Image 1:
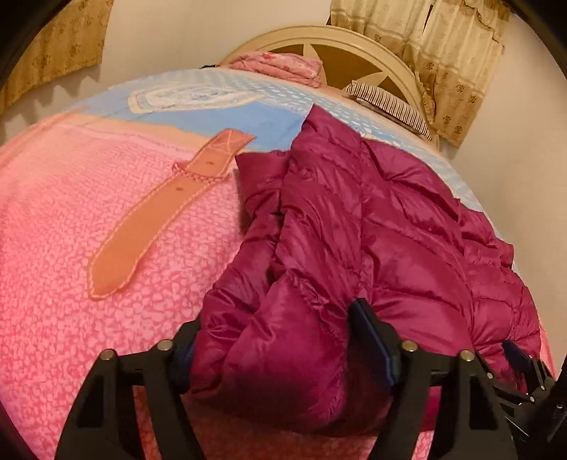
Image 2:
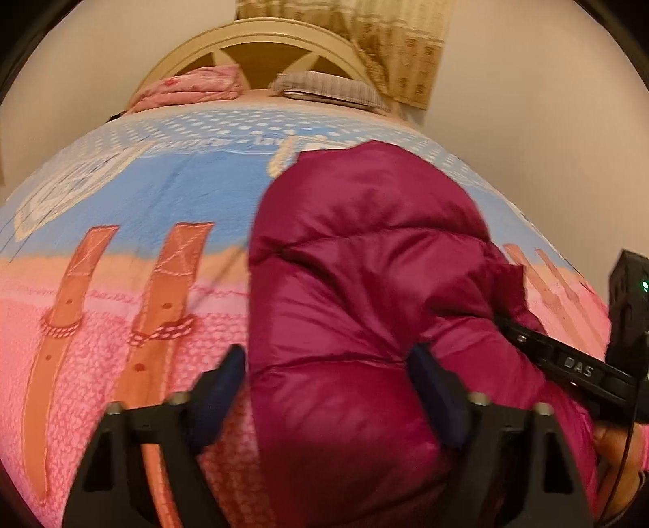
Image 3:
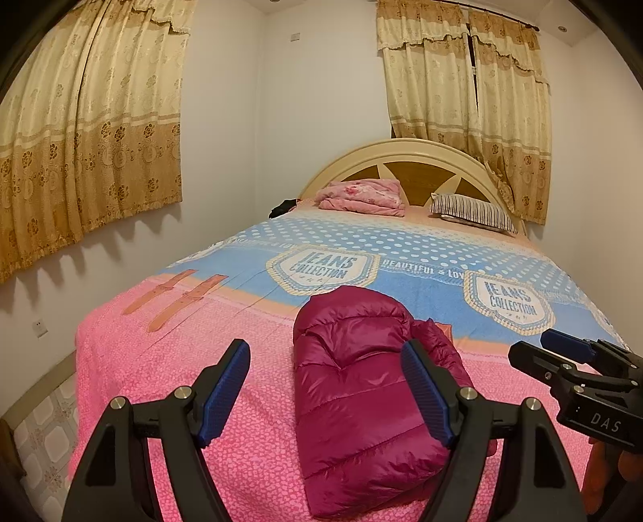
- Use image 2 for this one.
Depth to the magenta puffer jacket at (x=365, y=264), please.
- 5in
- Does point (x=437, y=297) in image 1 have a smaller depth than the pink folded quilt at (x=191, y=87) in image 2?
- Yes
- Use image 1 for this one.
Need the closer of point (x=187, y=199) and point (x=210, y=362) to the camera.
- Point (x=210, y=362)
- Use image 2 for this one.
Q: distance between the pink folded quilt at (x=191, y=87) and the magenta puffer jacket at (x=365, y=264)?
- 50in
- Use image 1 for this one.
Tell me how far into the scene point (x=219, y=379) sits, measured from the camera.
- 3in
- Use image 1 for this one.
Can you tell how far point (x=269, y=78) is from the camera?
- 33in
